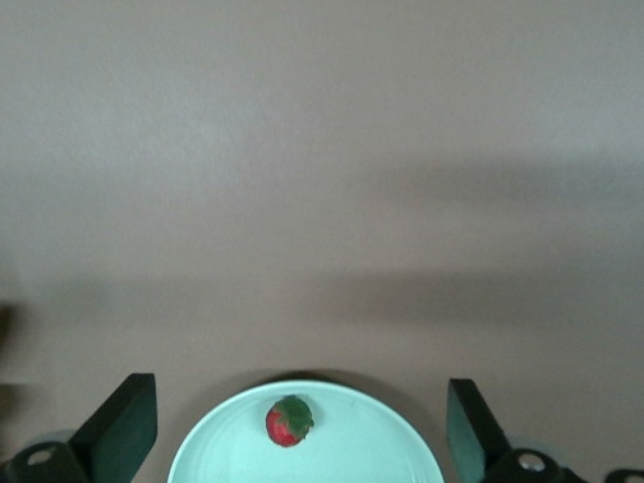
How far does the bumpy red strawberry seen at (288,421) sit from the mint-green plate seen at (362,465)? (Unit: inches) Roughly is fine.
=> The 3D distance between the mint-green plate seen at (362,465) and the bumpy red strawberry seen at (288,421) comes to 3 inches.
